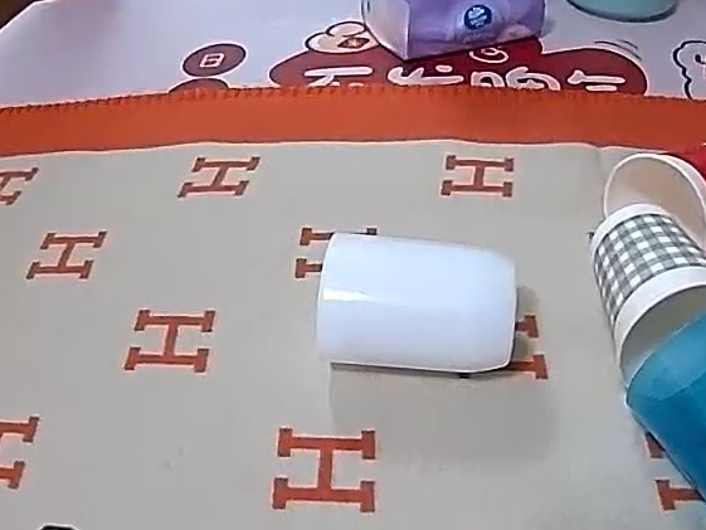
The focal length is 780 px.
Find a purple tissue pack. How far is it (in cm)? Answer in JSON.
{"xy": [452, 0], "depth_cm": 60.8}
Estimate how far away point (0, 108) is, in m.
0.60
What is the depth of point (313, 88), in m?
0.59
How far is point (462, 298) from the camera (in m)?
0.35
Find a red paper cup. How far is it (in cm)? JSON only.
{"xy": [691, 189], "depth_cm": 39.3}
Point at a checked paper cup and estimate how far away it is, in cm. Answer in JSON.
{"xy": [647, 258], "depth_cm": 35.8}
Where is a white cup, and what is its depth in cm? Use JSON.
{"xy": [418, 302], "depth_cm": 35.5}
